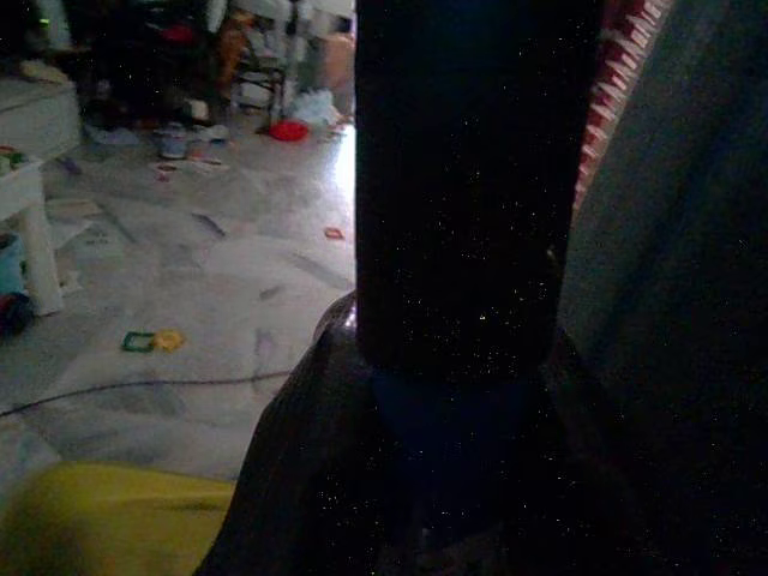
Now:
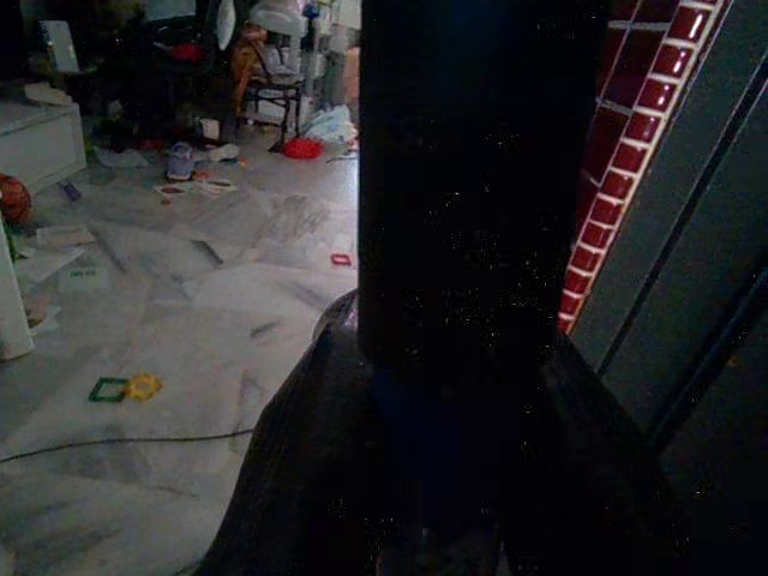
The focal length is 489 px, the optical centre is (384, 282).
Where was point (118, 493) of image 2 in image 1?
[160, 424]
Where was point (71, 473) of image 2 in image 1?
[116, 408]
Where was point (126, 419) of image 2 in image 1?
[157, 365]
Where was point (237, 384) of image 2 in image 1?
[251, 338]
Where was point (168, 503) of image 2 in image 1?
[205, 432]
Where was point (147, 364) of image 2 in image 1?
[168, 321]
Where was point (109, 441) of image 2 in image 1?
[145, 383]
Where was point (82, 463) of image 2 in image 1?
[124, 401]
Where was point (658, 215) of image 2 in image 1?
[620, 156]
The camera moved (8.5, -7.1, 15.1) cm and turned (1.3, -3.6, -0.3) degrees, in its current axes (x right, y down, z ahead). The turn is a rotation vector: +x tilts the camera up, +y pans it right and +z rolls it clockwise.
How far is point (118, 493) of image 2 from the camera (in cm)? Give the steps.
Same point in image 1: (160, 424)
Lens distortion: small
With the camera's turn undone = (160, 424) rotated by (-1.3, 3.6, 0.3) degrees = (194, 431)
Shift in x = 194 - 118 = 76 px
Pixels from centre = 194 - 384 = -190 px
Depth = (focal length * move right - pixels from centre * move ahead) / shift = (489 * 8.5 - (-190) * 15.1) / 76 = (4156.5 - (-2869)) / 76 = 7025.5 / 76 = 92.4 cm
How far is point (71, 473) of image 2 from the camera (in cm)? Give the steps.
Same point in image 1: (116, 408)
Lens distortion: small
With the camera's turn undone = (116, 408) rotated by (-1.3, 3.6, 0.3) degrees = (153, 414)
Shift in x = 153 - 71 = 82 px
Pixels from centre = 153 - 384 = -231 px
Depth = (focal length * move right - pixels from centre * move ahead) / shift = (489 * 8.5 - (-231) * 15.1) / 82 = (4156.5 - (-3488.1)) / 82 = 7644.6 / 82 = 93.2 cm
